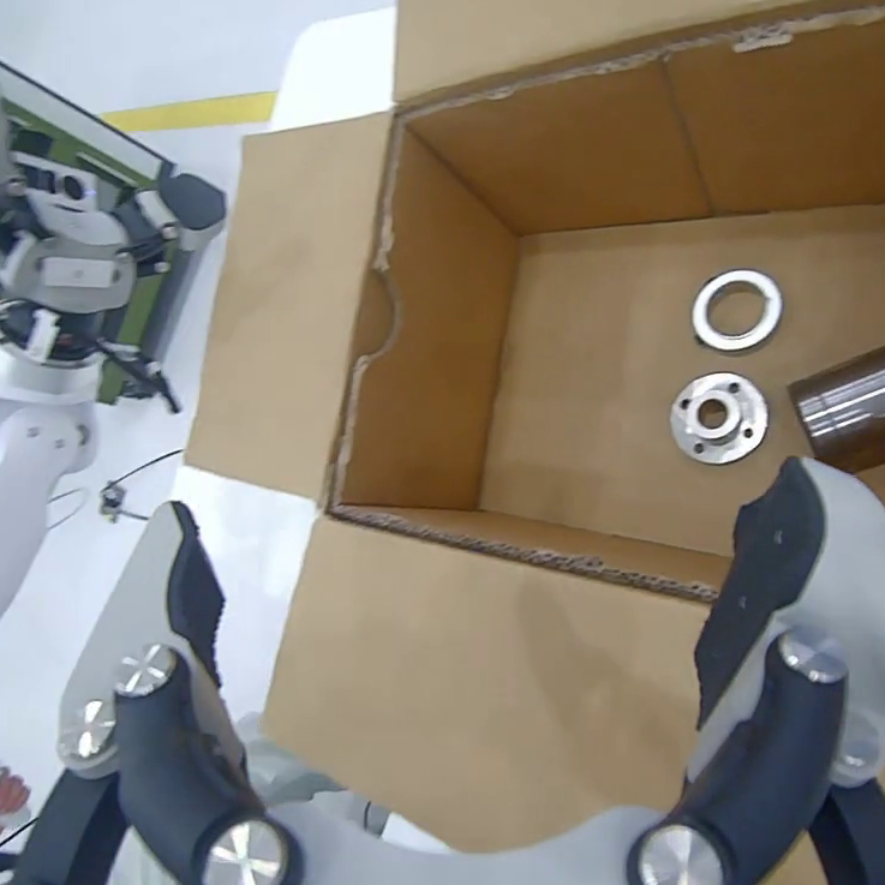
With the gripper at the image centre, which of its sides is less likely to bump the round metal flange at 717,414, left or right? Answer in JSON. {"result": "left"}
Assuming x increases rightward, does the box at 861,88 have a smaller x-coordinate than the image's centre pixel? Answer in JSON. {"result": "no"}
